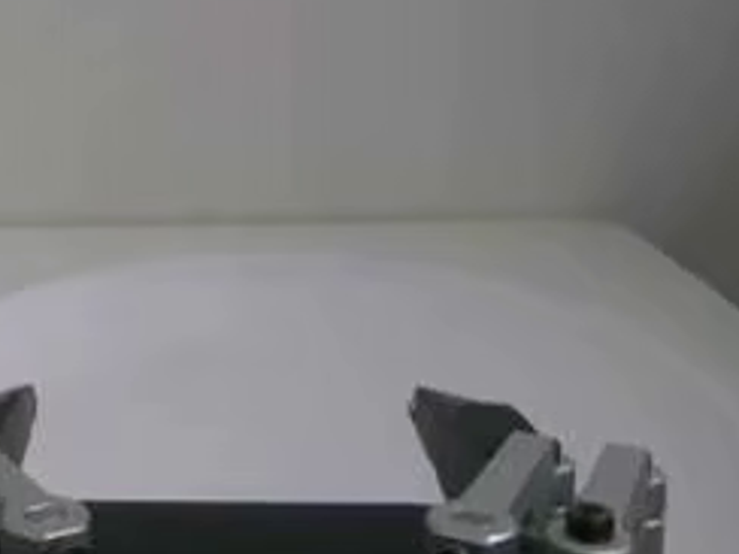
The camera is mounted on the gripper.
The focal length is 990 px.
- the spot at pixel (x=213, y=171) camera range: 66cm.
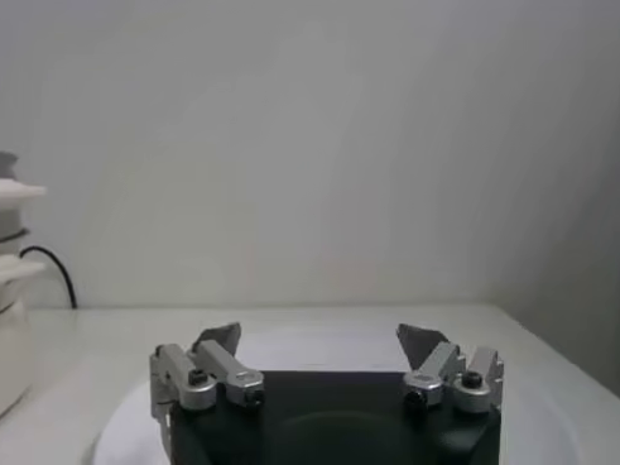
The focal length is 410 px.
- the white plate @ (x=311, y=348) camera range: 42cm.
